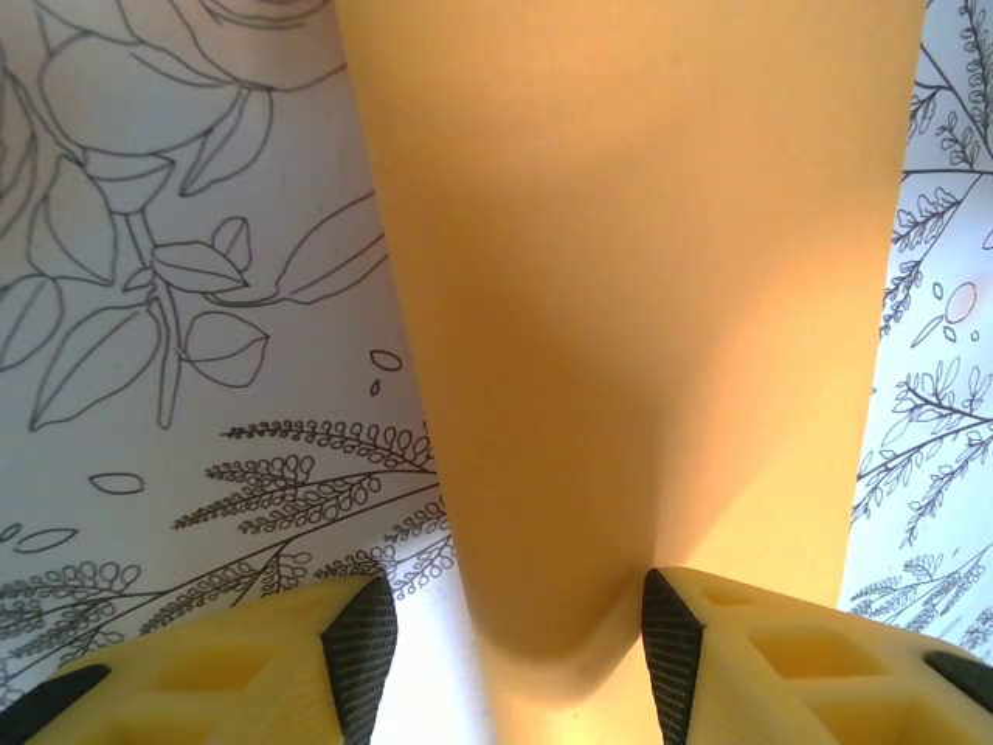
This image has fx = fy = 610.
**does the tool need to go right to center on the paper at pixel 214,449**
Nope.

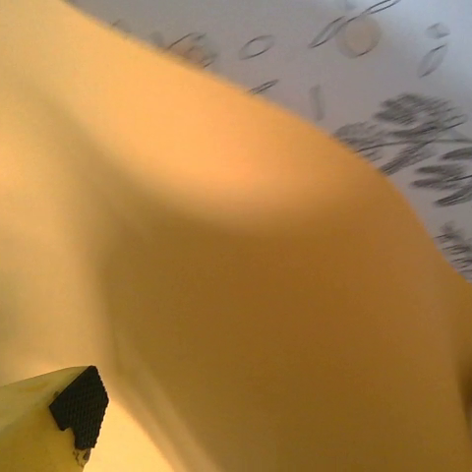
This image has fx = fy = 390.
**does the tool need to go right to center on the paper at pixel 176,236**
Nope.

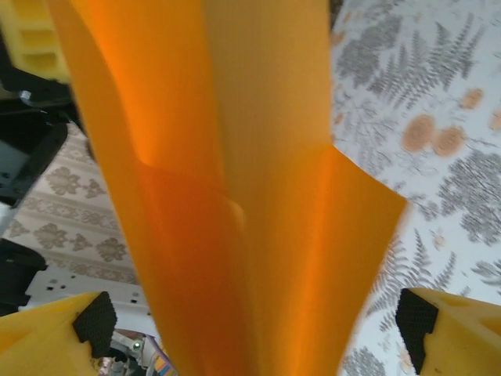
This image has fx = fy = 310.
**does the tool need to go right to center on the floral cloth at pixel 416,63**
Yep.

